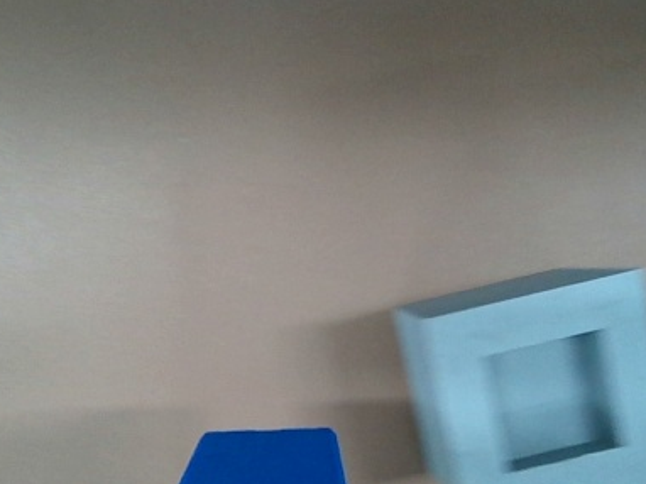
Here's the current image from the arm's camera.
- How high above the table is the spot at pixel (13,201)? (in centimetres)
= 0.0
